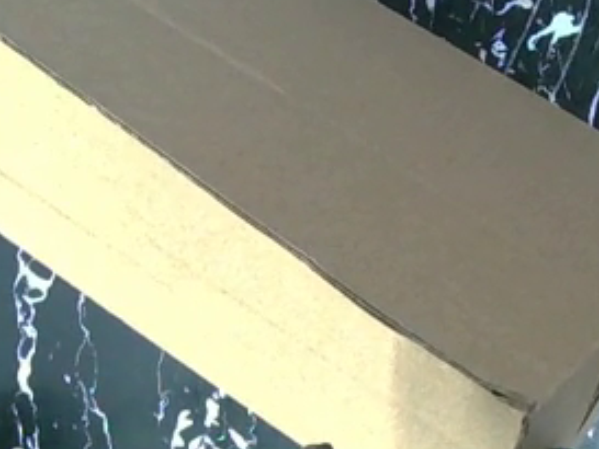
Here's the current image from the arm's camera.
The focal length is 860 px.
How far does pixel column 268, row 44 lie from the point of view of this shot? Roughly 0.251 m from the viewpoint.
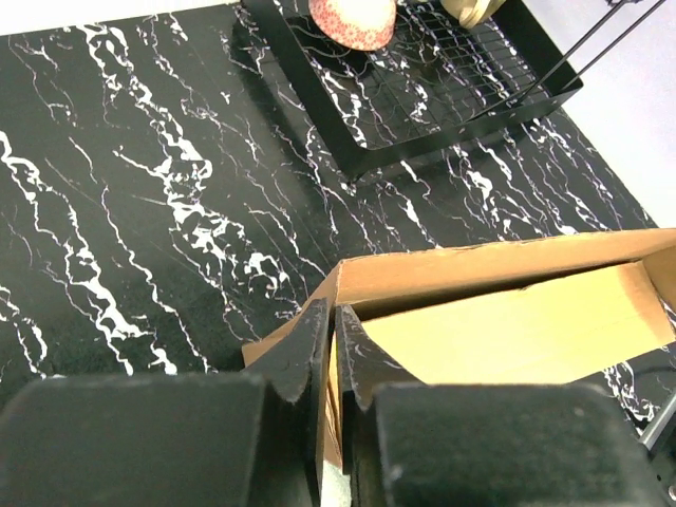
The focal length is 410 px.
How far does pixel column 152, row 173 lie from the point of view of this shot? Roughly 0.393 m from the viewpoint.
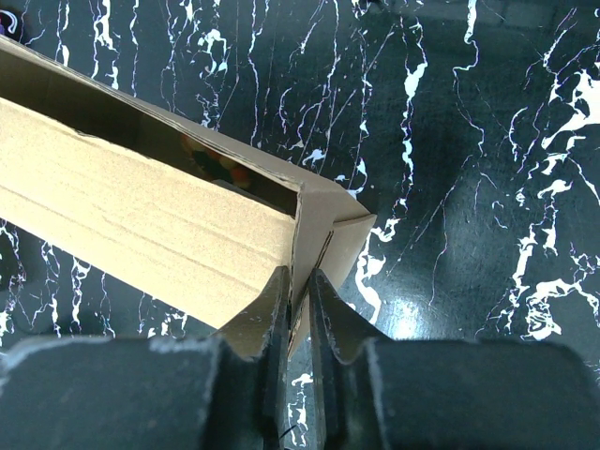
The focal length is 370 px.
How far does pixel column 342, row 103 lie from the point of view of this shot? Roughly 0.315 m from the viewpoint.
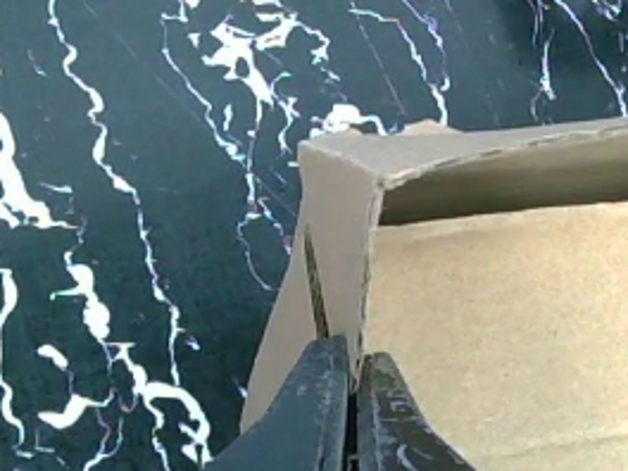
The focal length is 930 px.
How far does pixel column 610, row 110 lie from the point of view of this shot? Roughly 0.391 m from the viewpoint.
